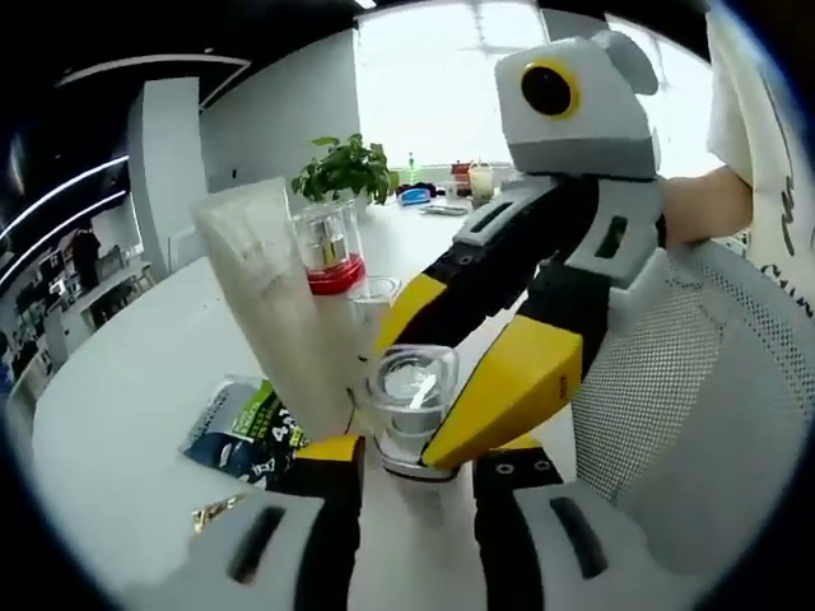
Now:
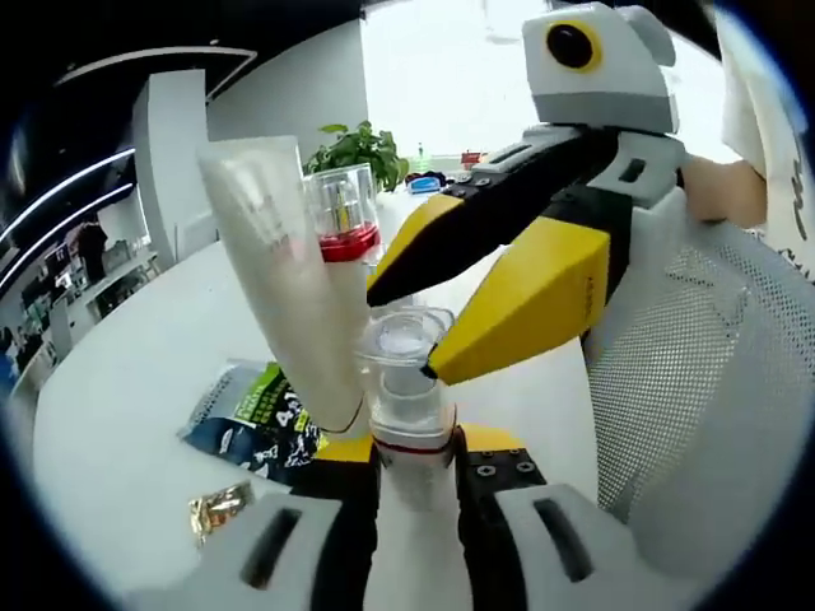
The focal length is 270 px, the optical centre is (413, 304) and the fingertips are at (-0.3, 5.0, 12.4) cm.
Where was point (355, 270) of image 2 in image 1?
[343, 303]
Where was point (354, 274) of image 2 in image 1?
[342, 306]
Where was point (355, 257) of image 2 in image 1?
[342, 291]
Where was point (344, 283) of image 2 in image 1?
[333, 315]
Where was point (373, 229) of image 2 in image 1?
[358, 262]
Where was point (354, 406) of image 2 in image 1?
[346, 421]
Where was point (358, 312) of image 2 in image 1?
[346, 340]
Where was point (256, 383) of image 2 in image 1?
[252, 400]
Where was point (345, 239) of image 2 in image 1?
[332, 274]
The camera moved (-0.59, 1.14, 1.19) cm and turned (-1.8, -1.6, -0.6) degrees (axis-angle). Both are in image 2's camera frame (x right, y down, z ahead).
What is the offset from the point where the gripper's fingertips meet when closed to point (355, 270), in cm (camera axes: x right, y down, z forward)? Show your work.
In image 1: (343, 303)
Lens distortion: small
Without the rotation = (343, 303) rotated by (1.8, 1.6, 0.6) degrees = (351, 294)
Shift in y = 294 − 270 = 24 px
Pixels from centre = 294 − 304 = -10 px
Depth = (focal length × move down − pixels from centre × move ahead) ÷ shift = (270 × 1.14 − (-10) × 1.19) ÷ 24 = (307.8 − (-11.9)) ÷ 24 = 319.7 ÷ 24 = 13.3 cm
Right of the camera = (x − centre x) × depth ÷ focal length = (355 − 413) × 13.3 ÷ 270 = -2.9 cm
Down from the camera = (y − centre y) × depth ÷ focal length = (270 − 304) × 13.3 ÷ 270 = -1.7 cm
From the fingertips = (right, down, depth) − fingertips = (-2.9, -1.7, 13.3) − (-0.3, 5.0, 12.4) = (-2.6, -6.7, 0.9) cm
Between the fingers? no
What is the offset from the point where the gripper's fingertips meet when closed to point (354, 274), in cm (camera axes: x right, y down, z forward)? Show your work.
In image 1: (342, 306)
Lens distortion: small
Without the rotation = (342, 306) rotated by (1.8, 1.6, 0.6) degrees = (350, 297)
Shift in y = 297 − 274 = 23 px
Pixels from centre = 297 − 304 = -7 px
Depth = (focal length × move down − pixels from centre × move ahead) ÷ shift = (270 × 1.14 − (-7) × 1.19) ÷ 23 = (307.8 − (-8.33)) ÷ 23 = 316.13 ÷ 23 = 13.7 cm
Right of the camera = (x − centre x) × depth ÷ focal length = (354 − 413) × 13.7 ÷ 270 = -3.0 cm
Down from the camera = (y − centre y) × depth ÷ focal length = (274 − 304) × 13.7 ÷ 270 = -1.5 cm
From the fingertips = (right, down, depth) − fingertips = (-3.0, -1.5, 13.7) − (-0.3, 5.0, 12.4) = (-2.7, -6.5, 1.3) cm
Between the fingers? no
